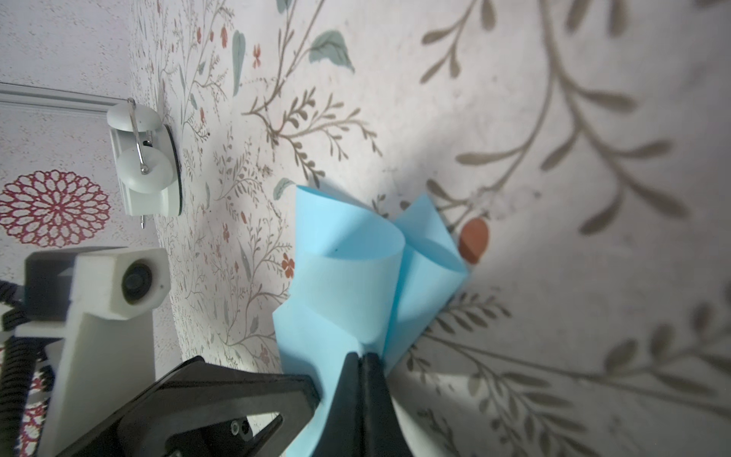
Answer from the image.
How much distance separates the camera from the surface at <215, 166>? 20.6 centimetres
Which is farther away in this picture, the surface at <183, 309> or the surface at <126, 290>? the surface at <183, 309>
Estimate the distance between the camera and the surface at <307, 214>. 10.9 centimetres
Which is closest to the camera between the surface at <246, 399> and the surface at <430, 126>? the surface at <430, 126>
Work out how far the surface at <225, 141> is from the camera's viewpoint. 18.1 centimetres
For the log: distance between the surface at <225, 141> and the surface at <307, 214>? 11.6 centimetres
